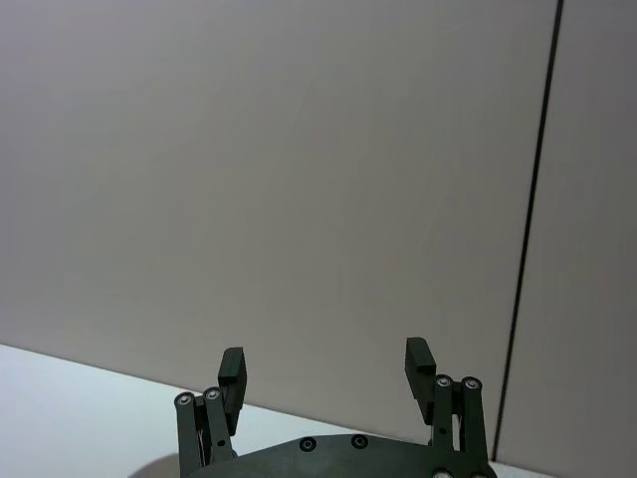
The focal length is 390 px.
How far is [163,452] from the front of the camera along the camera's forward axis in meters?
0.424

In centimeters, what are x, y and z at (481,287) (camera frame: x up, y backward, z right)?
(-4.4, -35.9, 15.1)

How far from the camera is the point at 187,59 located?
0.392 meters

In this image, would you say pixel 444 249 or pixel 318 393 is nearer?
pixel 444 249

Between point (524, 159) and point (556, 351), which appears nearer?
point (524, 159)

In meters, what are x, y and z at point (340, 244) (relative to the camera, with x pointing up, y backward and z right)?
(-0.005, -0.395, 0.024)

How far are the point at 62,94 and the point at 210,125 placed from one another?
0.198 m

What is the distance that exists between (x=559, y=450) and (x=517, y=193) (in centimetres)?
25.6

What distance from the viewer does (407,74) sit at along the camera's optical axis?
0.330 metres

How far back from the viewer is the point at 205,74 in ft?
1.280

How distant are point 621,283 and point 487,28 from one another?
23.2cm

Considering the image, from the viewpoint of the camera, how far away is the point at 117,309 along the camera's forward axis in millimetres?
523

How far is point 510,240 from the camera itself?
33.9 centimetres

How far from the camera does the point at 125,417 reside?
475mm

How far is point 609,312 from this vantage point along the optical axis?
326 mm

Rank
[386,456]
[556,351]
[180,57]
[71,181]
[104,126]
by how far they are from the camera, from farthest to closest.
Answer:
[71,181] > [104,126] > [180,57] > [556,351] > [386,456]

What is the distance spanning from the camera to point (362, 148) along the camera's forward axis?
0.361m

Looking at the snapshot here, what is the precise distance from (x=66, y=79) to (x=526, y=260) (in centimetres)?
52.0

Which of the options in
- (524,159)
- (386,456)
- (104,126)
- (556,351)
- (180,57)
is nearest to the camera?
(386,456)

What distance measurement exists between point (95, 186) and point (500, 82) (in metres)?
0.452

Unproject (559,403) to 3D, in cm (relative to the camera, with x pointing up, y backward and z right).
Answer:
(-15.4, -36.2, 22.7)

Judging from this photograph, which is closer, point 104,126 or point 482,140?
point 482,140

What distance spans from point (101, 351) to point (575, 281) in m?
0.586
